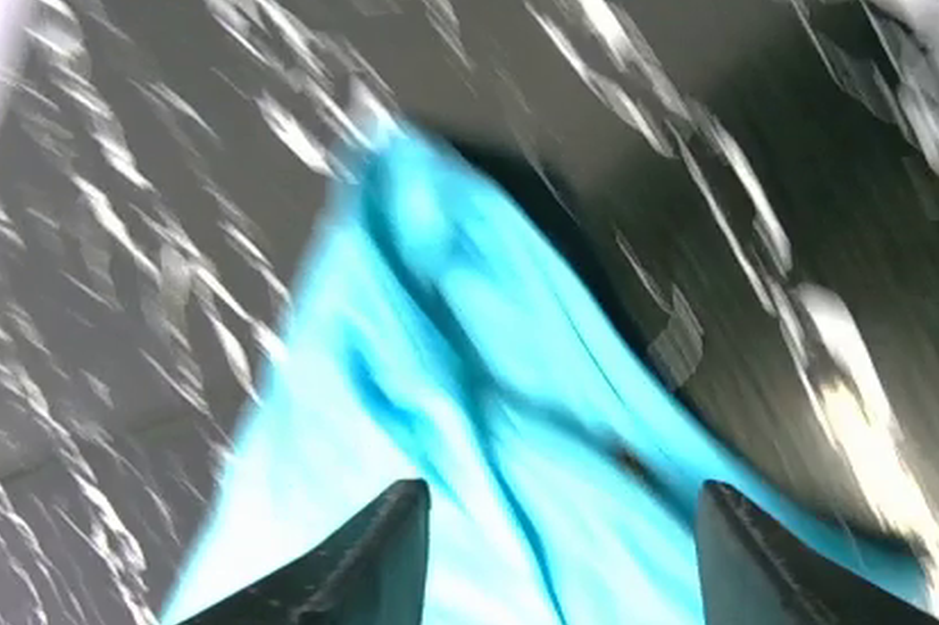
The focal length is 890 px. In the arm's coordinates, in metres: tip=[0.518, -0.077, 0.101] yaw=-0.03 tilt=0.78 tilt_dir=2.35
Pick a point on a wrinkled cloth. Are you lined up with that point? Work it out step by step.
Wrinkled cloth: pixel (453, 362)
Going straight down, the gripper lands at: (777, 356)
Error right in the picture ≈ -0.097 m
Error up in the picture ≈ -0.017 m
Picture right, in the arm's axes = (cos(yaw), sin(yaw)) = (cos(-0.03), sin(-0.03)) = (1.000, -0.030)
Picture up, in the arm's axes = (-sin(yaw), cos(yaw)) = (0.030, 1.000)
Move = error right · picture right + error up · picture up = -0.097 · (1.000, -0.030) + (-0.017) · (0.030, 1.000) = (-0.098, -0.014) m
Target = tip + move = (0.518, -0.077) + (-0.098, -0.014) = (0.420, -0.091) m
Length of the move = √((-0.098)² + (-0.014)²) = 0.099 m
Lined up (within 0.02 m)? 0.099 ≥ 0.02, so no
